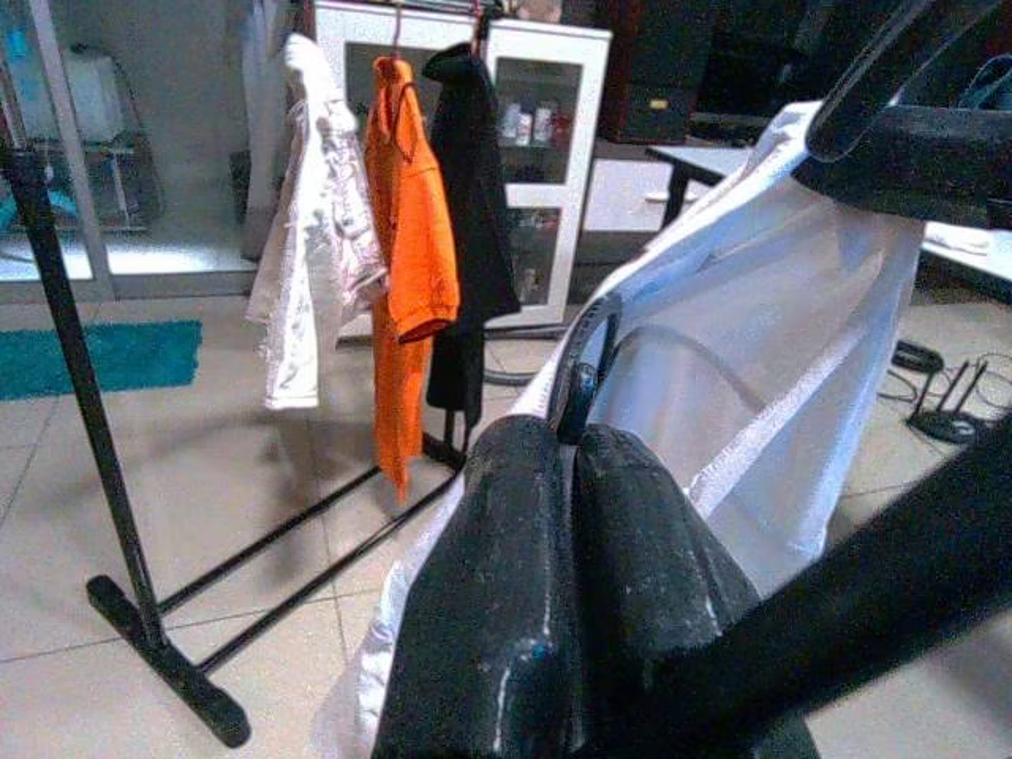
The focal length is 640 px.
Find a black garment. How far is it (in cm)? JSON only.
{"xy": [465, 141], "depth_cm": 97.2}
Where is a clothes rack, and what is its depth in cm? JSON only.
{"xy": [138, 620], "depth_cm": 95.1}
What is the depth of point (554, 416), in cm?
10.5
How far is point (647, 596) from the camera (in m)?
0.063
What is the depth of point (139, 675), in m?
0.907
